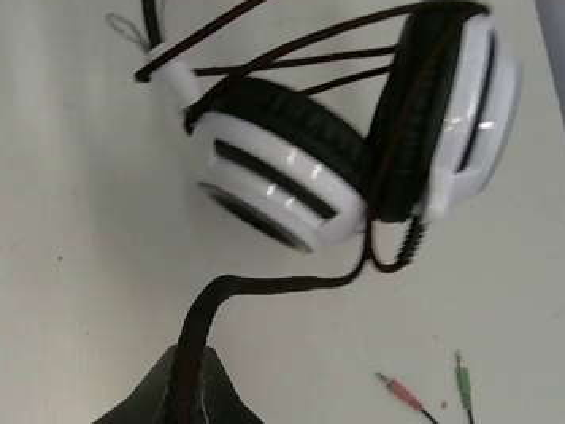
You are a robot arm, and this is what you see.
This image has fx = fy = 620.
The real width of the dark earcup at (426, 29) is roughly 2.9 centimetres.
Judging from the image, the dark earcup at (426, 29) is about 9.1 centimetres long.
